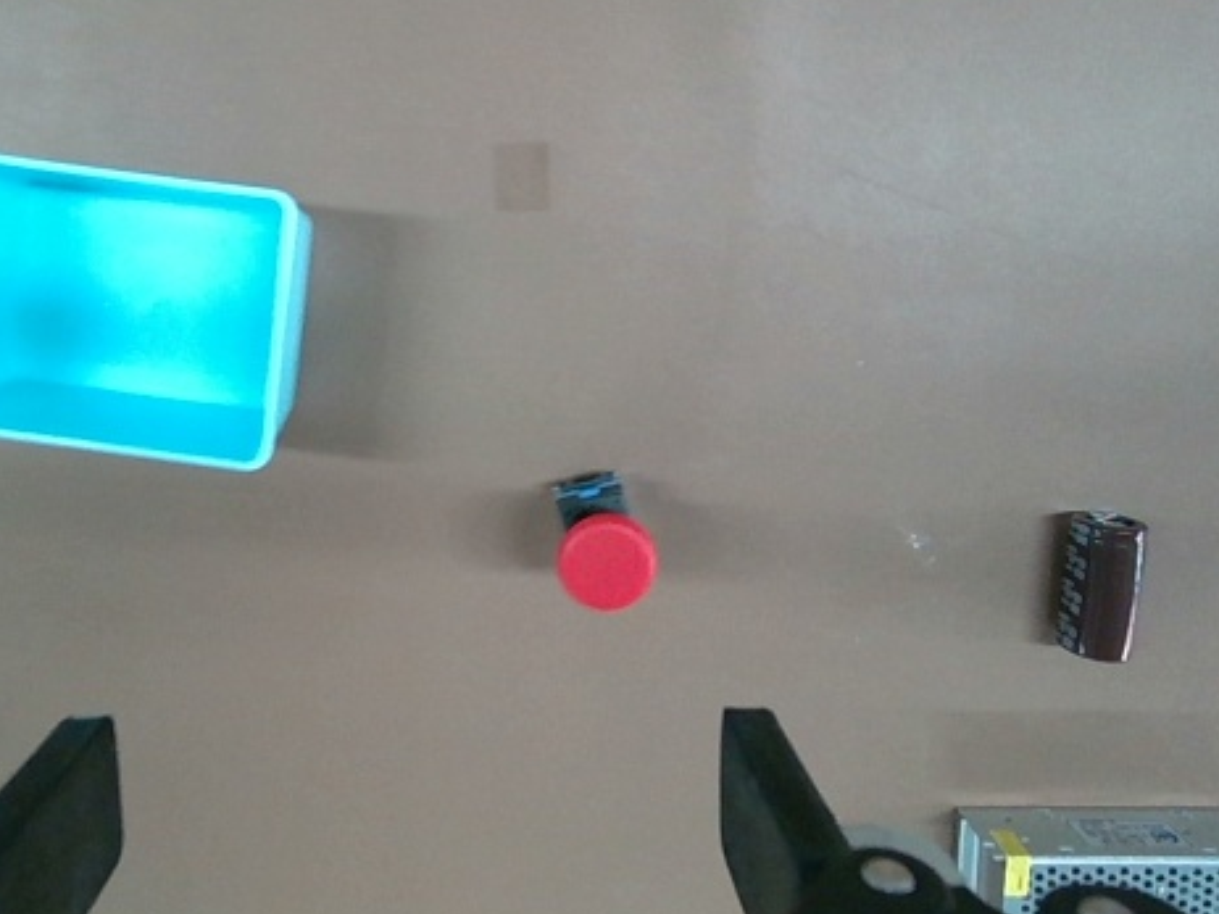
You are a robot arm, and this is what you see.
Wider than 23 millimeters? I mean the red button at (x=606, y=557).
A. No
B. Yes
B
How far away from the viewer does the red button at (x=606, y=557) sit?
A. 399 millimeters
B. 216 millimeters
A
